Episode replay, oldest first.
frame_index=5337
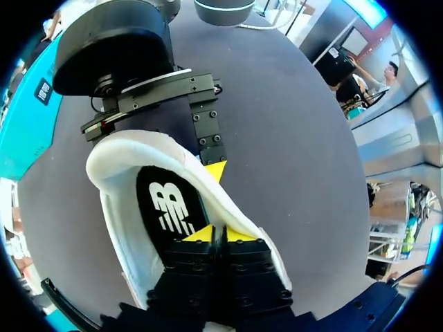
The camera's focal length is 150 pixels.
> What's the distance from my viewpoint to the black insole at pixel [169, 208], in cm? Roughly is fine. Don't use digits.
twelve centimetres
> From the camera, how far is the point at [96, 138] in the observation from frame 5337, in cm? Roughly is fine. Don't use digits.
ten centimetres
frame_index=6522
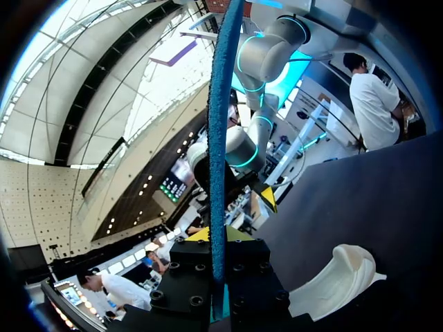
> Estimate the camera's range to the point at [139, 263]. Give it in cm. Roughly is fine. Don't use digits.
four hundred eighty-six centimetres
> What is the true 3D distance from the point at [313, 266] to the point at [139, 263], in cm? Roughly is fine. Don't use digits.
seven hundred twenty-six centimetres
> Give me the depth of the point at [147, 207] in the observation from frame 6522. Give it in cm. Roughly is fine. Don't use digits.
six hundred seventy-three centimetres
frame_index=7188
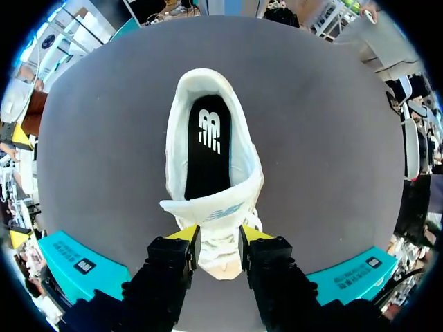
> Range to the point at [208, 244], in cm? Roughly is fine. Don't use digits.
sixteen centimetres
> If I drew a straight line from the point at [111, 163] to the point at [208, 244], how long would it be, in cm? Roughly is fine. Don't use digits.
twenty-four centimetres
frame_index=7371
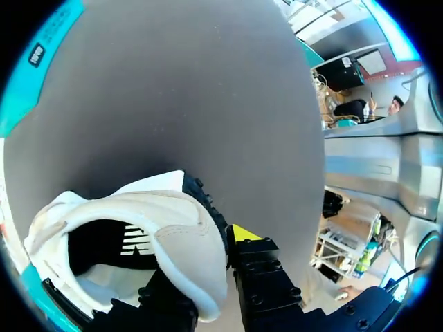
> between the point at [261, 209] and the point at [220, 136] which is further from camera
the point at [261, 209]
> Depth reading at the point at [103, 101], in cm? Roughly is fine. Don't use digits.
fifteen centimetres
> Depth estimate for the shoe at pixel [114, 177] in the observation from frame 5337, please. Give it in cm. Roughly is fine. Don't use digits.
seven centimetres
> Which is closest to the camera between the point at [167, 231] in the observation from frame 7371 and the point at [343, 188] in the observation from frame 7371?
the point at [167, 231] in the observation from frame 7371
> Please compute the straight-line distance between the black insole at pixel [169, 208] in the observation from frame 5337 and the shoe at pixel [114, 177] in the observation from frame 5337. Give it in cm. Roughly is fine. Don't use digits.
six centimetres
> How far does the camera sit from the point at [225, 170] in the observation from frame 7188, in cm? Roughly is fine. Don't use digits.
nineteen centimetres
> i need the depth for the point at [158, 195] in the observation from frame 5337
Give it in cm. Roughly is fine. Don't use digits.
twelve centimetres
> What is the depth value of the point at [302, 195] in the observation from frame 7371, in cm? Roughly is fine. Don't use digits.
twenty-seven centimetres
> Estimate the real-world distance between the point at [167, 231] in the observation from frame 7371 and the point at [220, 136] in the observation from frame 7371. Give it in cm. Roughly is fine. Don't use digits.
seventeen centimetres
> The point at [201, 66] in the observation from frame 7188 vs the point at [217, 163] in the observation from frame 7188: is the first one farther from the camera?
yes
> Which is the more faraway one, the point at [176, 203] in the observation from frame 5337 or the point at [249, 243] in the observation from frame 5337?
the point at [176, 203] in the observation from frame 5337
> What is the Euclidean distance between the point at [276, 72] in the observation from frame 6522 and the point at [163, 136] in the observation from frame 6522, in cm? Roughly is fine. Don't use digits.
five hundred sixty-six centimetres
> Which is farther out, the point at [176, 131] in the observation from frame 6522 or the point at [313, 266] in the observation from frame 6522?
the point at [176, 131] in the observation from frame 6522
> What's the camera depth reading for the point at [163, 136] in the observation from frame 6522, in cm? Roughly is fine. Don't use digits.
five hundred thirty-three centimetres
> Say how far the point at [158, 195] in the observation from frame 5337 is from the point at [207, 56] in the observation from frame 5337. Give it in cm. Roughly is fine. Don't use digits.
twenty-five centimetres
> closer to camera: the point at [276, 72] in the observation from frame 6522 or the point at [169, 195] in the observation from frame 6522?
the point at [276, 72] in the observation from frame 6522
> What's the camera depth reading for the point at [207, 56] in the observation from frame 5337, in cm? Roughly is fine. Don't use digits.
twenty-one centimetres
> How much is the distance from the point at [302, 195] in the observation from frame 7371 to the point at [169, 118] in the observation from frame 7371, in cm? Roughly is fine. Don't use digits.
twenty-nine centimetres
